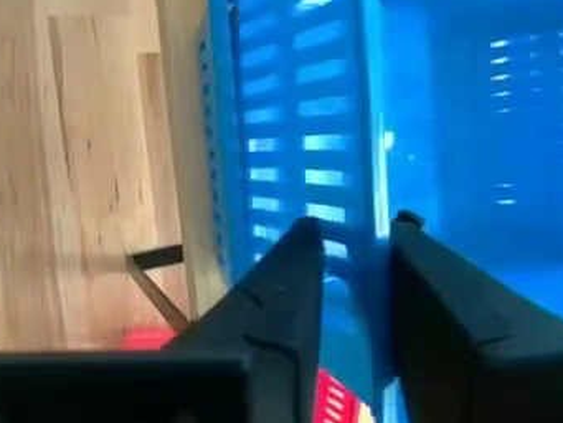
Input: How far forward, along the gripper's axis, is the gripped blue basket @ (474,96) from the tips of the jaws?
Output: Around 130 mm.
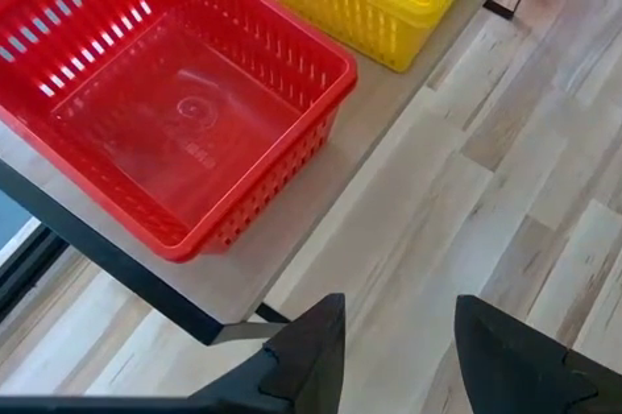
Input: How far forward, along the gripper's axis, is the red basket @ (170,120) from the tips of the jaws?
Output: Around 152 mm.
